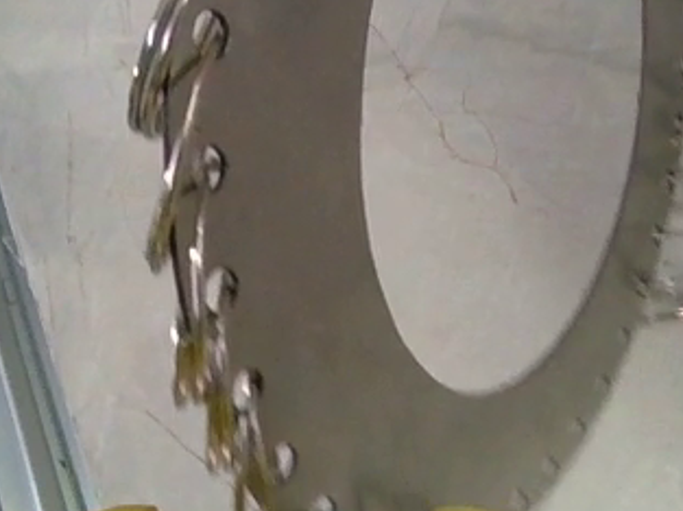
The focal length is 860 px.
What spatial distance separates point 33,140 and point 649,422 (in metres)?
0.240

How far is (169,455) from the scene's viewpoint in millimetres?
248

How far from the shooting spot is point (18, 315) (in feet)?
0.979

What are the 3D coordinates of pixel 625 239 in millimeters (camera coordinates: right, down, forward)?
(62, -4, 194)

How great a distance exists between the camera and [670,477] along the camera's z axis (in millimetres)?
184

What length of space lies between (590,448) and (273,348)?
120 mm

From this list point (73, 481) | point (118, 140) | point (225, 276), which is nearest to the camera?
point (225, 276)

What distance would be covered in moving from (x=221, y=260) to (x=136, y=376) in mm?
185

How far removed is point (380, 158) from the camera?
0.241 m

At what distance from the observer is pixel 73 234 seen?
0.296 meters

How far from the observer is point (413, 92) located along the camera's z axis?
0.241m

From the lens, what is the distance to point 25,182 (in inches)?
12.45

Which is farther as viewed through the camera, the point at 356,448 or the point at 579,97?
the point at 579,97

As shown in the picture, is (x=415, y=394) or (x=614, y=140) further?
(x=614, y=140)

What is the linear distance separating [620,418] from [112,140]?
0.193 m

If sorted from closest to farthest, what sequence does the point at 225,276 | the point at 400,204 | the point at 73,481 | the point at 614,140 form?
1. the point at 225,276
2. the point at 614,140
3. the point at 400,204
4. the point at 73,481

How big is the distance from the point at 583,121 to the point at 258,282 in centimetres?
14.3

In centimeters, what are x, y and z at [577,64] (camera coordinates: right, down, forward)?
(5.9, -4.8, 22.0)

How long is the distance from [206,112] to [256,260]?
18 millimetres

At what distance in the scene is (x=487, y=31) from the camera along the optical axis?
0.235 metres

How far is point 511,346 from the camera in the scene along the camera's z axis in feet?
0.683

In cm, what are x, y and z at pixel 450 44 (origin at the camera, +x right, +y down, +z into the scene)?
(3.0, -5.9, 24.0)
